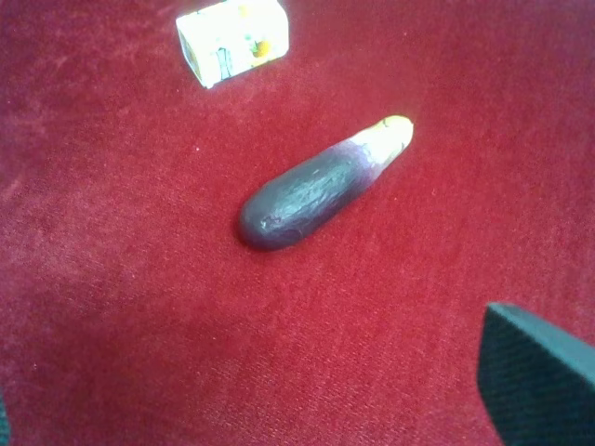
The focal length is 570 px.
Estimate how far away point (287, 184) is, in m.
0.367
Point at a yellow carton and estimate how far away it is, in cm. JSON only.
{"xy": [232, 37], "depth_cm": 43.5}
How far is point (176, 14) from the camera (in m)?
0.496
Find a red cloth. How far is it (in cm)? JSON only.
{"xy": [112, 279], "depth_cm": 38.0}
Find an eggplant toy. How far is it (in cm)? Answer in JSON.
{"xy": [322, 190], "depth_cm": 36.6}
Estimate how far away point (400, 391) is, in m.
0.345
